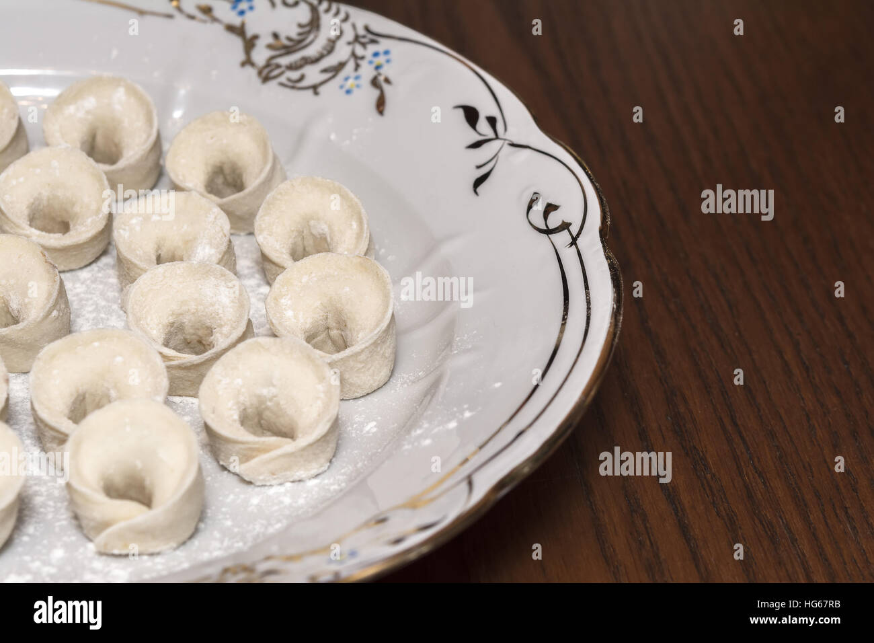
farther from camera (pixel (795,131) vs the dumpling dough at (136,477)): pixel (795,131)
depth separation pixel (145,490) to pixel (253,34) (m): 0.095
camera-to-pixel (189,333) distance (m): 0.361
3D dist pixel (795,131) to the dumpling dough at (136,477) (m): 0.230
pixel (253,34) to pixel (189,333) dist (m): 0.101
